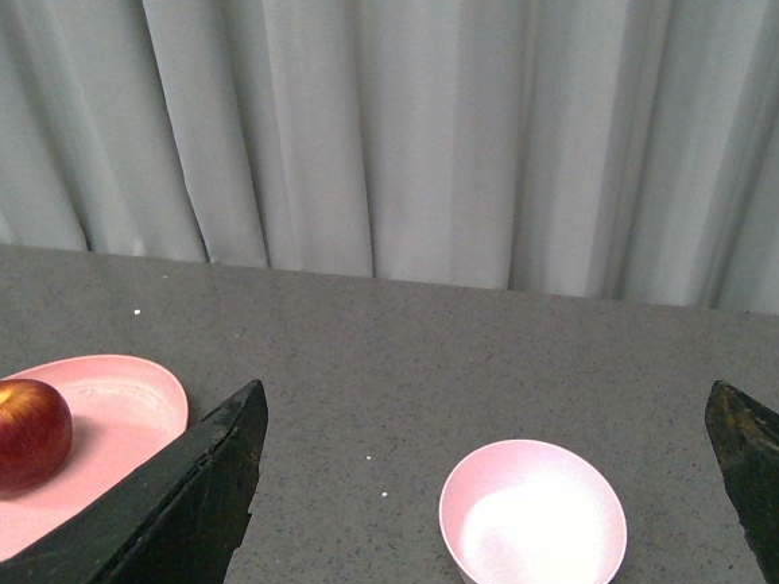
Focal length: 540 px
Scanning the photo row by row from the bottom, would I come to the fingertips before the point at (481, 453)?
Nope
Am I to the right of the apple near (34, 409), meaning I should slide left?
Yep
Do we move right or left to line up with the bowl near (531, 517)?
right
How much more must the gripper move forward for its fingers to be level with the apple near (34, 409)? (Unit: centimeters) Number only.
22.4
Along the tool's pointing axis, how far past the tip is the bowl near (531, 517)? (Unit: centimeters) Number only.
18.1
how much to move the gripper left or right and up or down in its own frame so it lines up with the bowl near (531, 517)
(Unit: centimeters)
6.7 to the right, then 29.0 down
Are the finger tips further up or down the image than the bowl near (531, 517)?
Up
